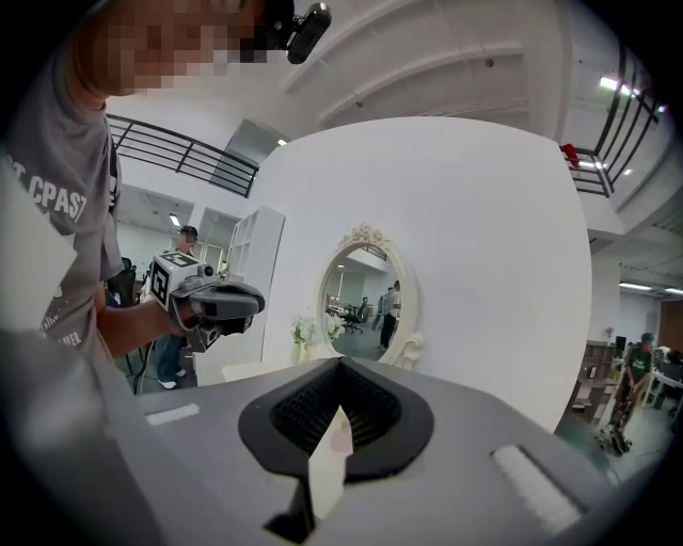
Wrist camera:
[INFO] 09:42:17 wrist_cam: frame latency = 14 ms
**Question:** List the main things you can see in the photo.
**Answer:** In view are an ornate oval mirror, a vase of flowers, a white wall, a white shelf unit, black railings, a gripper, and several people, one of them close by in a grey T-shirt.

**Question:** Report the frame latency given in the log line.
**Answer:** The frame latency is 14 ms.

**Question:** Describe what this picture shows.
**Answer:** A fisheye view over a dark gripper shows a person in a grey T-shirt holding a handheld device near an ornate oval mirror and a vase of flowers, in a large white indoor space with other people in the background.

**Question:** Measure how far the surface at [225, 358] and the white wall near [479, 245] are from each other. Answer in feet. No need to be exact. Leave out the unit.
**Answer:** 7

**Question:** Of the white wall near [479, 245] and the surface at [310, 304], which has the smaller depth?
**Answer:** white wall near [479, 245]

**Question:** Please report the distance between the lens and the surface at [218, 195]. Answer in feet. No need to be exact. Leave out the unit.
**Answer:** 8

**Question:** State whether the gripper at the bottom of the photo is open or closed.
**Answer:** The gripper looks mostly closed, with its dark jaws meeting at the far tip and a gap between them nearer the camera.

